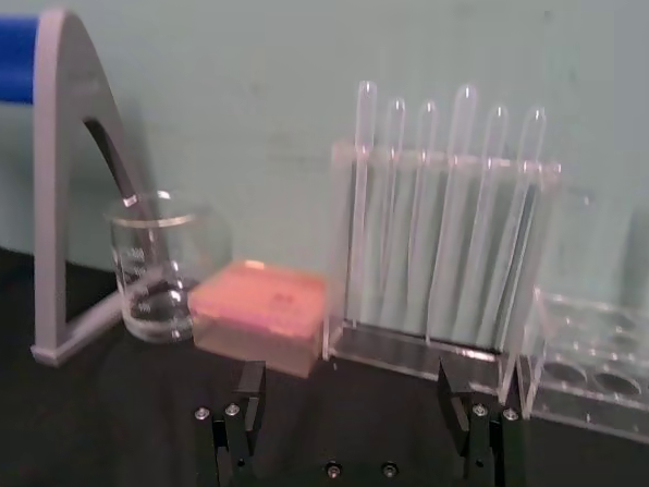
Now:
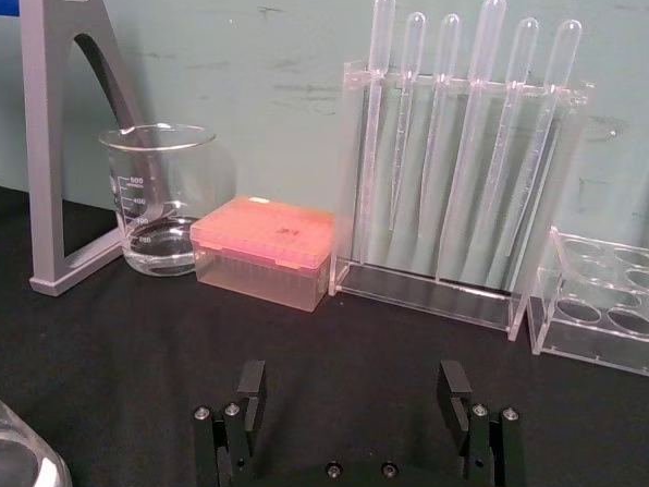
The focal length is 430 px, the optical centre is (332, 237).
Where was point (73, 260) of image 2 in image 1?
[74, 327]
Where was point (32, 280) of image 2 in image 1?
[34, 350]
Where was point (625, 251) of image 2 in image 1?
[606, 312]
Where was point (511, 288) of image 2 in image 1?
[500, 347]
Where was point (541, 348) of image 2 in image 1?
[531, 410]
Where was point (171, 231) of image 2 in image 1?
[170, 295]
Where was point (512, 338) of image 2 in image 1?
[502, 400]
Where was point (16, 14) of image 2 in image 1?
[30, 102]
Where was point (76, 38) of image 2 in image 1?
[85, 122]
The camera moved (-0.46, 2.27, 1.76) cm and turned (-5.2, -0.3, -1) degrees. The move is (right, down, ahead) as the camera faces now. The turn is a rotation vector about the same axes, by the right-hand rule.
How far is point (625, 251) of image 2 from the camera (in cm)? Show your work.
Match in image 1: (606, 312)
Lens distortion: small
Corrected for the turn = (606, 312) rotated by (5.2, 0.3, 1) degrees = (605, 277)
Shift in y = 277 − 251 = 26 px
Pixels from centre = 277 − 237 = 40 px
Depth = (focal length × move down − pixels from centre × move ahead) / shift = (430 × 2.27 − 40 × 1.76) / 26 = (976.1 − 70.4) / 26 = 905.7 / 26 = 34.8 cm
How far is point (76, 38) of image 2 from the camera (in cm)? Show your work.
Match in image 1: (85, 122)
Lens distortion: small
Corrected for the turn = (85, 122) rotated by (5.2, 0.3, 1) degrees = (83, 75)
Shift in y = 75 − 38 = 37 px
Pixels from centre = 75 − 237 = -162 px
Depth = (focal length × move down − pixels from centre × move ahead) / shift = (430 × 2.27 − (-162) × 1.76) / 37 = (976.1 − (-285.12)) / 37 = 1261.22 / 37 = 34.1 cm
